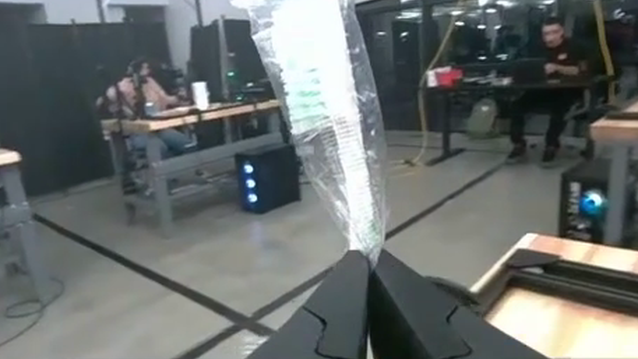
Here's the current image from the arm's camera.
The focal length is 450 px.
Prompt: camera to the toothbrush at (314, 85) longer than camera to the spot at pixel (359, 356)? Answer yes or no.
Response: Yes

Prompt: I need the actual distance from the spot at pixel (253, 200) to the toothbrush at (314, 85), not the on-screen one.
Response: Around 3.5 metres

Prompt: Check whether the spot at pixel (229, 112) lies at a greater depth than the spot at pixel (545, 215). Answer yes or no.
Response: Yes

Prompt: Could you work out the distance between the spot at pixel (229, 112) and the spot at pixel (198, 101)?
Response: Around 0.3 metres

